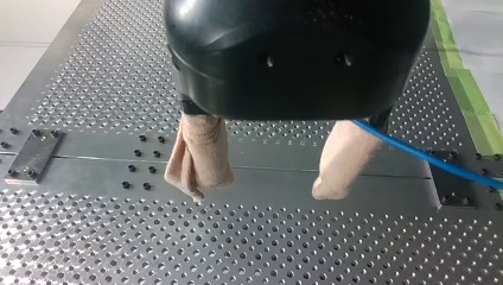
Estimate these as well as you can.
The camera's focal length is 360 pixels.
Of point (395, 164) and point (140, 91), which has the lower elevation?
point (140, 91)
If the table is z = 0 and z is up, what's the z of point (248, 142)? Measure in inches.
0.7 inches
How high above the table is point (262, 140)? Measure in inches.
0.6 inches
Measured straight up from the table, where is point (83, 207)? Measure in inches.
0.0 inches
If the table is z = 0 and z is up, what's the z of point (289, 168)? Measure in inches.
0.6 inches
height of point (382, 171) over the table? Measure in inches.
0.8 inches
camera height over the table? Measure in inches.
17.2 inches
